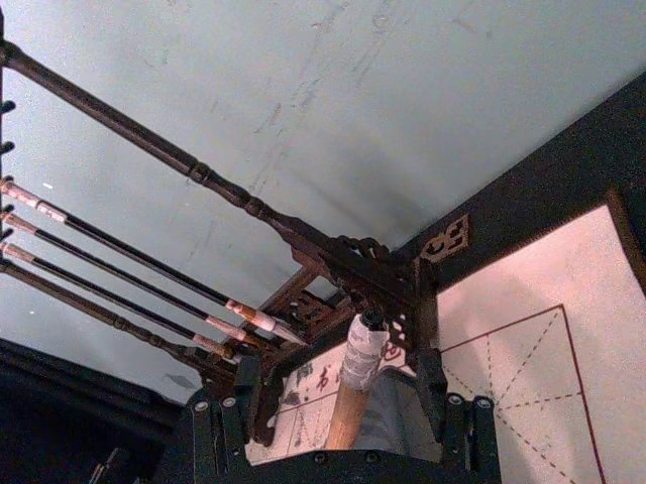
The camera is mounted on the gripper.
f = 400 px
<question>How far is the brush handle located at (349,407) to the surface at (567,348)? Measure in millimetres.</question>
<answer>120mm</answer>
<question>Need depth of the brush handle located at (349,407) from the camera. Measure in millimetres.</question>
<answer>164mm</answer>
<question>Checking: how far is the surface at (102,24) from my camera right now? Measure in millimetres.</question>
<answer>306mm</answer>
<question>Verify: the surface at (225,47) has smaller depth from the camera than the surface at (567,348). Return a boolean.</question>
<answer>false</answer>
<question>Can you tell me whether the surface at (487,183) or the surface at (142,146) is closer to the camera?</question>
<answer>the surface at (142,146)</answer>
<question>Give me the direct distance from the surface at (487,183) to the surface at (149,50). Measure in millimetres.</question>
<answer>298mm</answer>
<question>I'd like the distance from the camera to the surface at (528,108). Measure in millimetres.</question>
<answer>288mm</answer>
